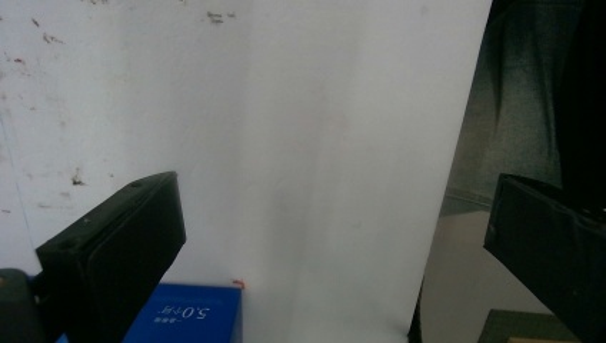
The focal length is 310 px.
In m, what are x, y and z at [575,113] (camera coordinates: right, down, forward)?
(0.258, -0.054, 0.289)

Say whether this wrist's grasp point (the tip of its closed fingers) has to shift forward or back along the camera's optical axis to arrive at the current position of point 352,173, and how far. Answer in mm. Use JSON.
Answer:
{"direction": "forward", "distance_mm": 102}

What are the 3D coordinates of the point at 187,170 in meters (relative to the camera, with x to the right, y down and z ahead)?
(-0.077, 0.000, 0.209)

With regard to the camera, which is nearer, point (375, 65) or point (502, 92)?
point (375, 65)

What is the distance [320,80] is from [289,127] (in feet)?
0.118

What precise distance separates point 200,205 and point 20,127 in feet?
0.402

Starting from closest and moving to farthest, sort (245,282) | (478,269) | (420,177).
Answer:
1. (420,177)
2. (245,282)
3. (478,269)

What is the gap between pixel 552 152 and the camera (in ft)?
1.015

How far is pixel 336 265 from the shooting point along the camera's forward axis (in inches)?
9.34

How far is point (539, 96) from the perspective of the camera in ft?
1.018

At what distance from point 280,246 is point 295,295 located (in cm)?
4.6

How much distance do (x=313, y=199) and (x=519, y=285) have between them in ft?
3.845

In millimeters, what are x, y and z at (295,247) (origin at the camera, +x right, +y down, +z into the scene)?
(-5, 57, 231)

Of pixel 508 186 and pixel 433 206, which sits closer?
pixel 508 186

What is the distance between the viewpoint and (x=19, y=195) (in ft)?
0.694

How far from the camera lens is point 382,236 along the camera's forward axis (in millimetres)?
231

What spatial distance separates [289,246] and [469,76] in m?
0.168

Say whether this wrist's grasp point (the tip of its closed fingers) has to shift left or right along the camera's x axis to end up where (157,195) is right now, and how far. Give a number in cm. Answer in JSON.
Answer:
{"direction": "left", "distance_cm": 4.8}

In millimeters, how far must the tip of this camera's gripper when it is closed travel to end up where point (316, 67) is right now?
106

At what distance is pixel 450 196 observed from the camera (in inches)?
13.55

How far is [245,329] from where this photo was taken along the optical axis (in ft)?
0.834

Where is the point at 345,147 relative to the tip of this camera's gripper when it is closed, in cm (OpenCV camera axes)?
(1.8, -2.2, 9.6)

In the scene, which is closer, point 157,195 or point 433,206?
point 157,195

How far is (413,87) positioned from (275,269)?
0.163 m

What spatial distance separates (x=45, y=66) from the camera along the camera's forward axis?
186 millimetres

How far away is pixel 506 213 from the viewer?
0.275 ft

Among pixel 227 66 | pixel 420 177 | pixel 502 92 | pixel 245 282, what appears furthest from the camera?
pixel 502 92
